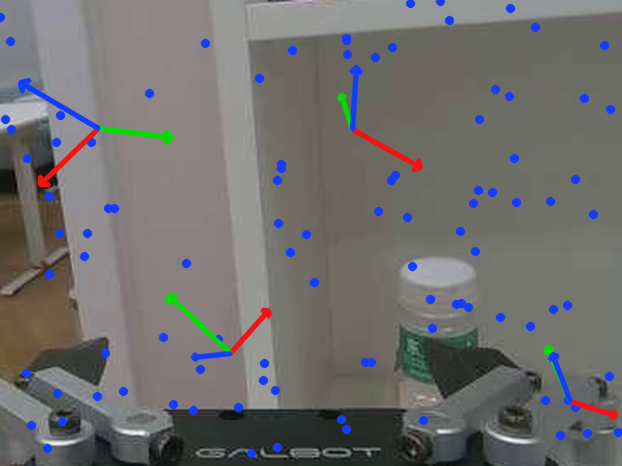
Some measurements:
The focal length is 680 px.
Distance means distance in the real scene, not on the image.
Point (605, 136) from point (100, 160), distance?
~436 mm
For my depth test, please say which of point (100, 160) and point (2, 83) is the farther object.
point (2, 83)
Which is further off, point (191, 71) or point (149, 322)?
point (149, 322)
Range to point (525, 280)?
~604 mm
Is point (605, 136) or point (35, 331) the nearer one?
point (605, 136)
